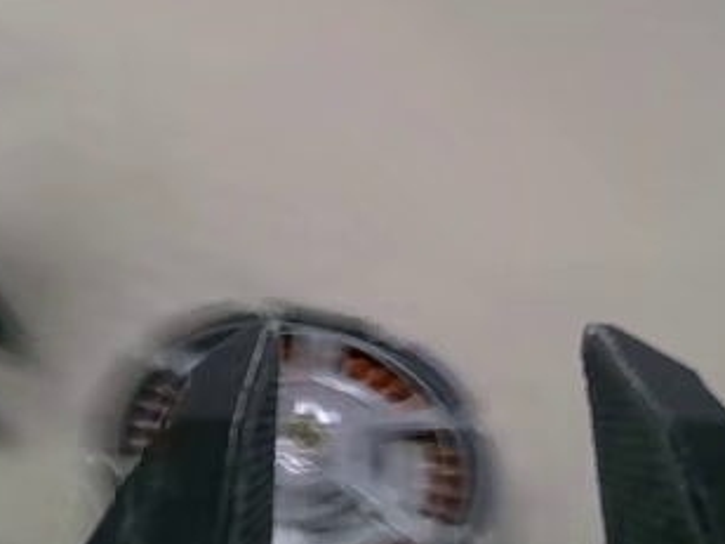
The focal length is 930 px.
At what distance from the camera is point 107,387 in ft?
0.741

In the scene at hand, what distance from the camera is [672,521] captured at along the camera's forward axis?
7.6cm

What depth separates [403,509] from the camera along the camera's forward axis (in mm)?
199

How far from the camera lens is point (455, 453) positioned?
211 millimetres

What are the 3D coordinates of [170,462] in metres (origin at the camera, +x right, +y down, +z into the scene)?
(-0.015, 0.015, 0.075)

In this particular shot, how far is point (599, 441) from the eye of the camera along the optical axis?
0.096 metres

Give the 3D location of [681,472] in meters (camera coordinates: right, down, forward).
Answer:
(0.026, 0.016, 0.076)

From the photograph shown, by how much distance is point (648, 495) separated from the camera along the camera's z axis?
0.267ft

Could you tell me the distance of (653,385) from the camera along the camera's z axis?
88 mm

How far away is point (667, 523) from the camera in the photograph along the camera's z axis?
0.252 ft

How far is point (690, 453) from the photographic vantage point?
0.077 m
